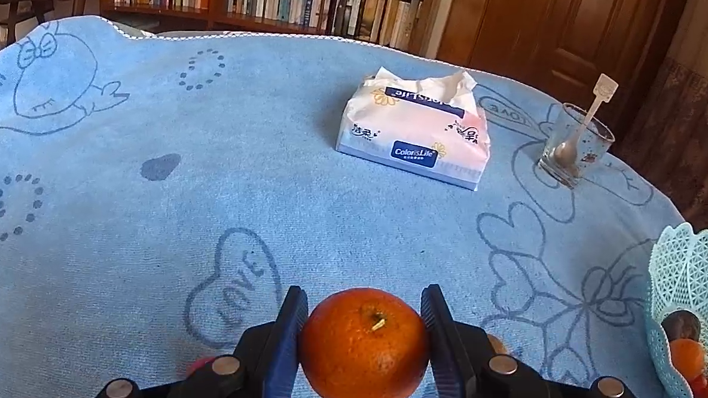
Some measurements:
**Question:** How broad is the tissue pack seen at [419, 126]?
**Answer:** 121mm.

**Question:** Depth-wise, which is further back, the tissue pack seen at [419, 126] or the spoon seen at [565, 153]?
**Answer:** The spoon.

